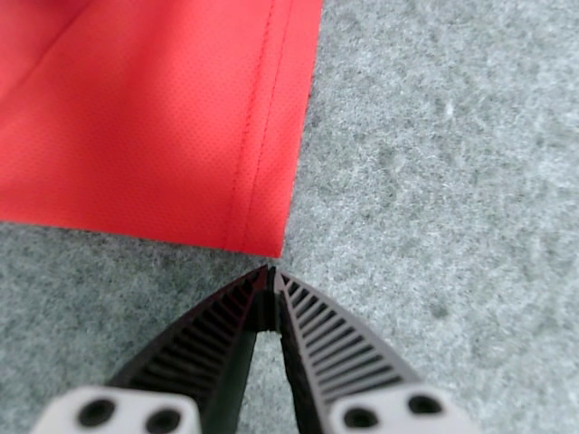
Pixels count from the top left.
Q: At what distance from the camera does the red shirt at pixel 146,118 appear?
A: 11.7 cm
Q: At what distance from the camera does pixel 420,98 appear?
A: 13.5 cm
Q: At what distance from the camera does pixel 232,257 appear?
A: 12.8 cm
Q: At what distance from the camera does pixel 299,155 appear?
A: 13.2 cm
